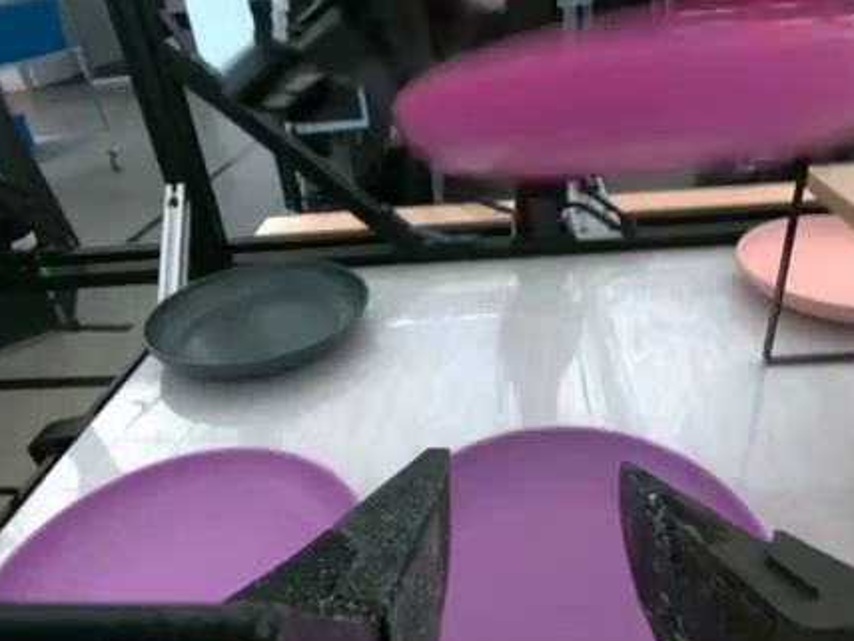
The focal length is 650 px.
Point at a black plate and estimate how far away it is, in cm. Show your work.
Location: (258, 318)
Edge pixels: (144, 333), (364, 309)
Size in pixels = √((364 − 144)² + (333 − 309)²) = 221 px
True size ≈ 19.0 cm
Depth = focal length × true size / size in pixels = 650 × 19.0 / 221 = 55.9 cm
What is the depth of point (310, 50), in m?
0.298
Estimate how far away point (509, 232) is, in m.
0.701
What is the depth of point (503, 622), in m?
0.308
